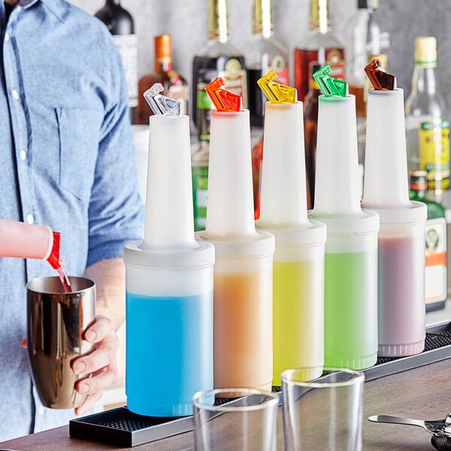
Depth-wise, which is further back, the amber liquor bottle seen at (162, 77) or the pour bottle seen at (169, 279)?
amber liquor bottle

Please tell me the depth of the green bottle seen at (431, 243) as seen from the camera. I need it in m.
2.59

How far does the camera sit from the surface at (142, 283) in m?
1.50

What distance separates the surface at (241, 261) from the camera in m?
1.53

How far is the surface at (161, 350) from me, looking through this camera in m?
1.50

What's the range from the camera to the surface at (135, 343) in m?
1.51

